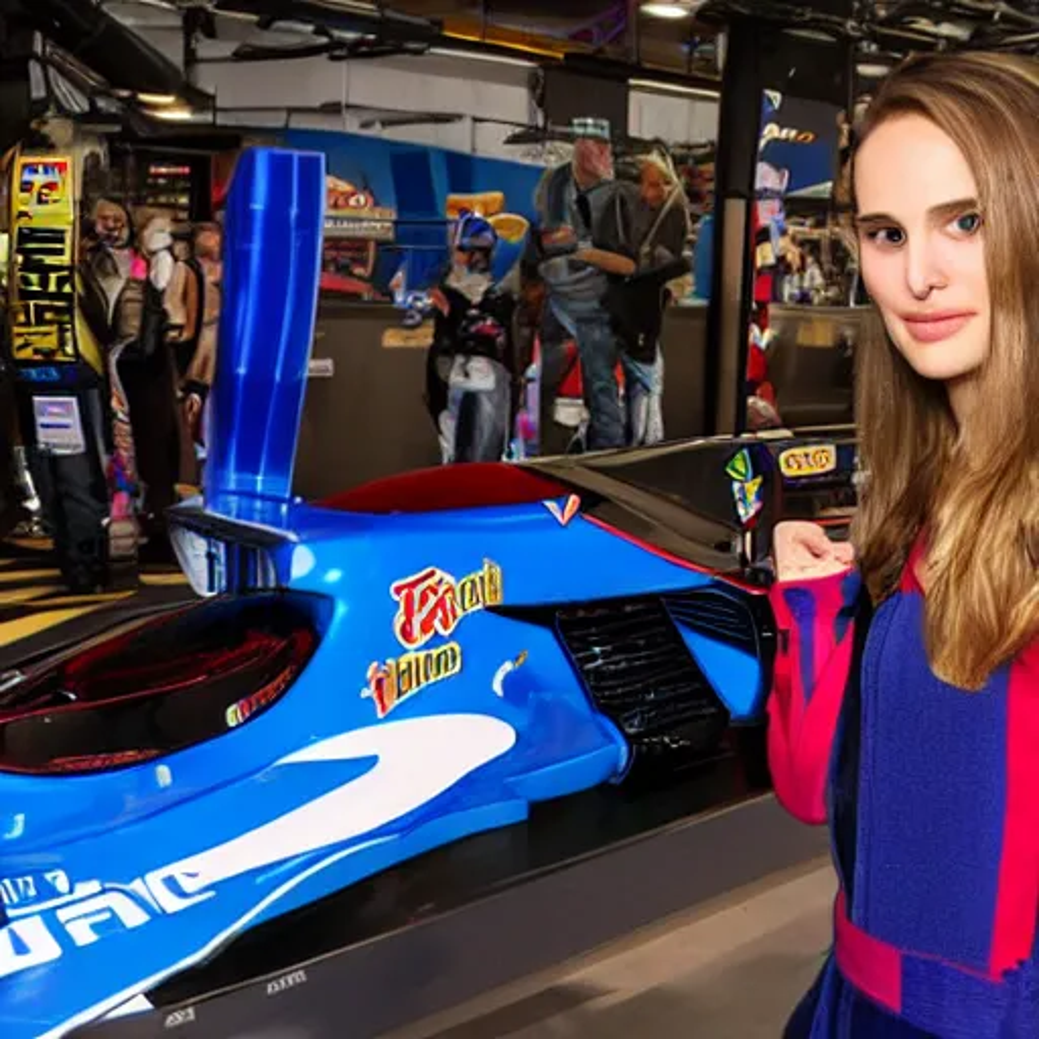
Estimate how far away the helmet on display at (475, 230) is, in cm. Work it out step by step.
Edge pixels: (455, 236), (497, 236)
Real size: about 19.0 cm
Size in the image = 497 - 455 = 42 px
Focal length: about 1330 px
Depth = focal length * real size / size in the image = 1330 * 19.0 / 42 = 601.7 cm
